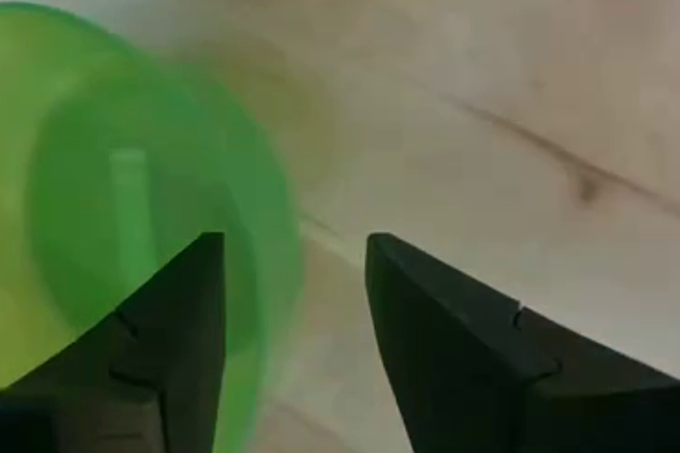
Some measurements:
The z-distance from the camera to the bowl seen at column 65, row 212 is 18 centimetres.
Relative to the gripper, the bowl is on the left.
